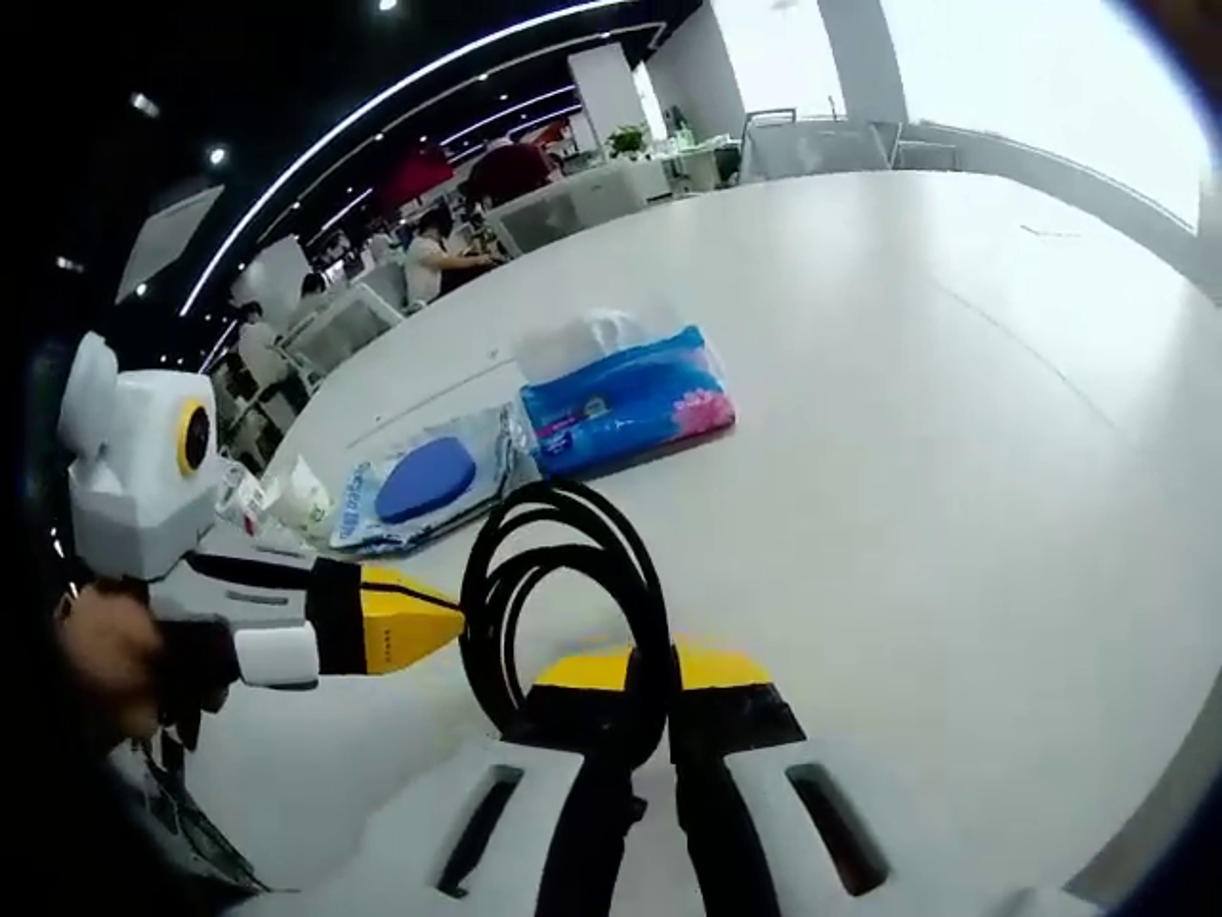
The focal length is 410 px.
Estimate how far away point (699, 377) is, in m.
0.266
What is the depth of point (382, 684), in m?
0.207
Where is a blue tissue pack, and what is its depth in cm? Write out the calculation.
Pixel: (646, 396)
Edges: (537, 438), (716, 373)
Size in pixels = sqrt((716 - 537)^2 + (438 - 373)^2) = 190 px
Actual size ≈ 13.2 cm
Distance from the camera = focal length * actual size / size in pixels = 410 * 13.2 / 190 = 28.5 cm
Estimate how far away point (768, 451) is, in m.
0.248
